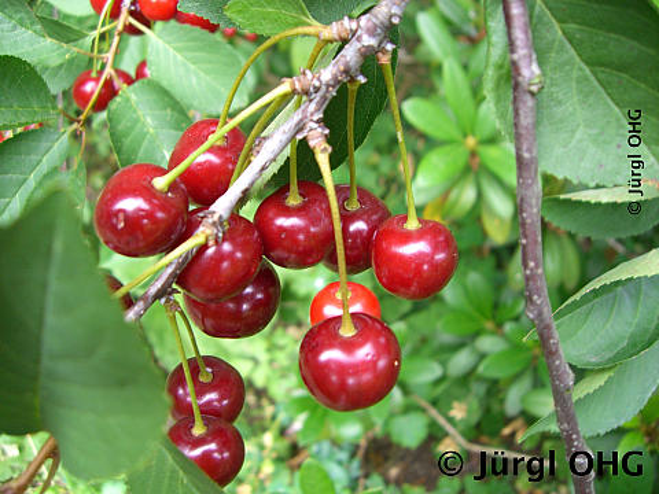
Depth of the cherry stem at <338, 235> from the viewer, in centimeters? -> 20.5
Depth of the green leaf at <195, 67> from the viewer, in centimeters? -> 31.8
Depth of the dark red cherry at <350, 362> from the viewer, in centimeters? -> 20.3
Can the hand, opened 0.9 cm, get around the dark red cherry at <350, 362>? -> No.
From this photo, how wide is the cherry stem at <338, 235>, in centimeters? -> 0.2
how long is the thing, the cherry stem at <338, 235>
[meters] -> 0.041
